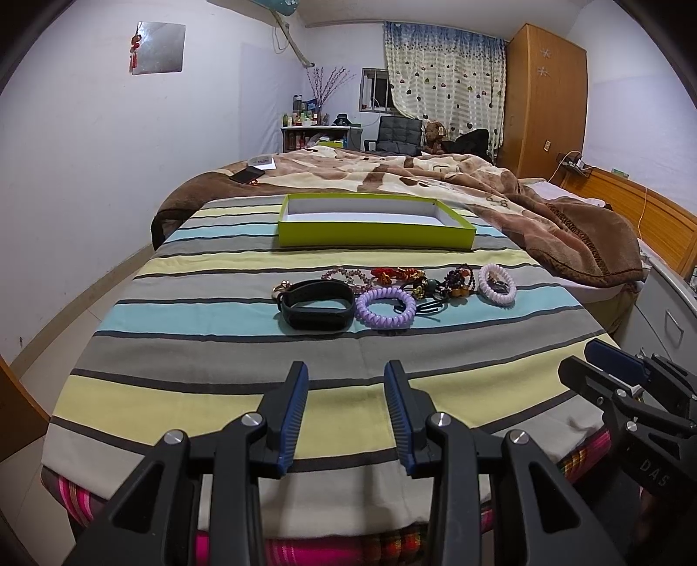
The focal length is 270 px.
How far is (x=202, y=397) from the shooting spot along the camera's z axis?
0.150 metres

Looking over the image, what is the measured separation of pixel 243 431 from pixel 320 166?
1244 millimetres

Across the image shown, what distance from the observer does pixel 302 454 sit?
0.128 m

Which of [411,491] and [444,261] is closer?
[411,491]

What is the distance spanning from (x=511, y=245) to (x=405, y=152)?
229.5 cm

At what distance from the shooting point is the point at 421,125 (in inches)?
85.01

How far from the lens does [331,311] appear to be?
0.687ft

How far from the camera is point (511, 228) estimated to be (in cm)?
71.0

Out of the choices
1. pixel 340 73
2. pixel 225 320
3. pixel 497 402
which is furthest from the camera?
pixel 340 73

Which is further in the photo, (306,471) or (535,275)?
(535,275)

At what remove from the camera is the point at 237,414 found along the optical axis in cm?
14.4

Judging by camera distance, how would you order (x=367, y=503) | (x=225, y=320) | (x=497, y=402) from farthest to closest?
(x=225, y=320), (x=497, y=402), (x=367, y=503)

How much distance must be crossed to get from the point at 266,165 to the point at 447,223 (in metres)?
0.879

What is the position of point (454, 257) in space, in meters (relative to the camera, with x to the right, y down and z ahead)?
(0.146, -0.057, 0.335)

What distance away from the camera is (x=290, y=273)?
282mm

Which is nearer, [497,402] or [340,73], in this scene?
[497,402]

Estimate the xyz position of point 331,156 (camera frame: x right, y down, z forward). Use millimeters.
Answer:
(-79, -861, 1453)

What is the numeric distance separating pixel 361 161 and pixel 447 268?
1214 millimetres

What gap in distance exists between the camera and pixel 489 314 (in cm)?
24.1

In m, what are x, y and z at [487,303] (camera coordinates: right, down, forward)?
(0.152, 0.004, 0.256)

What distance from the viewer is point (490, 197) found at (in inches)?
37.59

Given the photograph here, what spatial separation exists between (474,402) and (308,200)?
40.1 centimetres

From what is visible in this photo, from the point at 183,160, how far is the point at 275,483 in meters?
1.880
